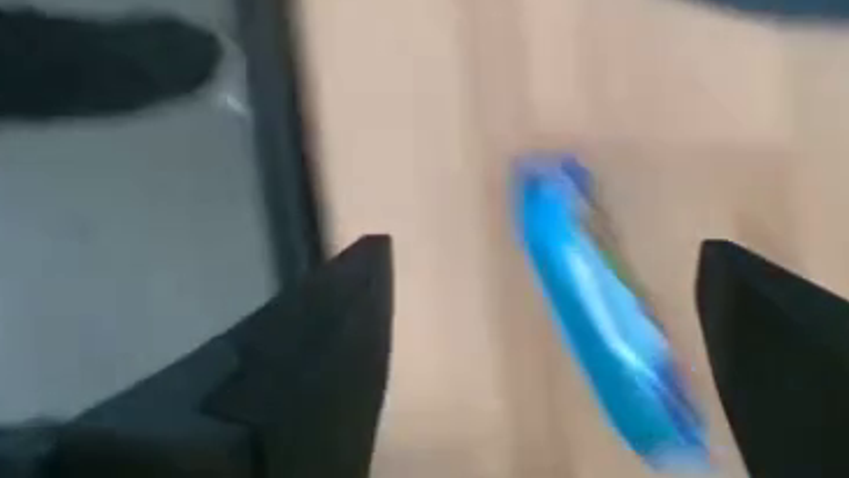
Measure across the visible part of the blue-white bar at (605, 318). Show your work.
Physical size ≈ 3.4 cm
Endpoints: (564, 338), (644, 300)
Size in the image = √((644 − 564)² + (338 − 300)²) = 89 px
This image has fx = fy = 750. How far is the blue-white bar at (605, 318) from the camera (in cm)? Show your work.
Depth = focal length × physical size ÷ size in the image = 750 × 3.4 ÷ 89 = 28.7 cm
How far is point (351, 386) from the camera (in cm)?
7.7
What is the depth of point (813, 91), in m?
0.272
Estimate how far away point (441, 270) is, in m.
0.320
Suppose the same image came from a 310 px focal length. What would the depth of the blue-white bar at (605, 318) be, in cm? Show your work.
Depth = focal length × physical size ÷ size in the image = 310 × 3.4 ÷ 89 = 11.8 cm
